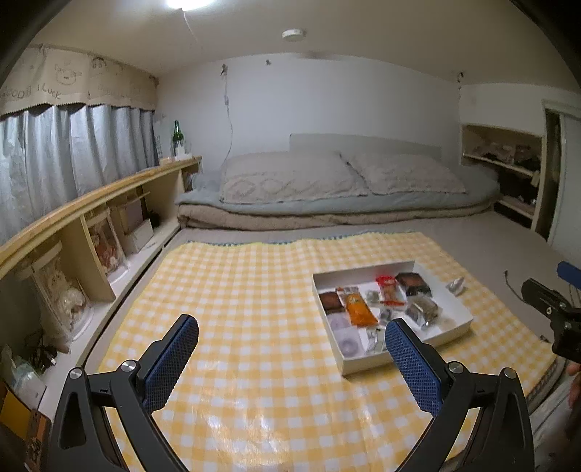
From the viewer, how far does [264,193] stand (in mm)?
1041

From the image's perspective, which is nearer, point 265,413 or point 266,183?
point 265,413

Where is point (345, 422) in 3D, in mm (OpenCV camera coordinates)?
(86, 254, 264)

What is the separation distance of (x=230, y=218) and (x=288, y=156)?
542 millimetres

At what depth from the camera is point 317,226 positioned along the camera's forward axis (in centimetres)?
102.1

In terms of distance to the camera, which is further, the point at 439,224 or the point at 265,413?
the point at 439,224

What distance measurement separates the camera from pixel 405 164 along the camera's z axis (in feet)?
3.763

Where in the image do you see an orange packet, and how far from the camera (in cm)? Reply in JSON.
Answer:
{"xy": [358, 309], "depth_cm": 47.0}

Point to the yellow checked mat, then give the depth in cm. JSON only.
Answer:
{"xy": [232, 290], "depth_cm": 58.7}

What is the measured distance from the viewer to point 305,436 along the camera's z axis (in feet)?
0.813

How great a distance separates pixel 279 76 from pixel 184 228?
3.485 ft

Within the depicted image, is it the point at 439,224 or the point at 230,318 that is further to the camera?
the point at 439,224

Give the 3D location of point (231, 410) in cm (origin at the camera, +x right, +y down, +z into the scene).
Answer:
(-8.7, 24.7, 28.6)

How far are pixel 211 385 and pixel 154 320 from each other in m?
0.223

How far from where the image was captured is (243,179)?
1083 mm

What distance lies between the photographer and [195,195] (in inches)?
39.60

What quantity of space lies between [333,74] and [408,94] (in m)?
0.555

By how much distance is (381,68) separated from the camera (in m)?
1.062

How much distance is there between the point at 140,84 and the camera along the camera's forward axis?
87.2 centimetres
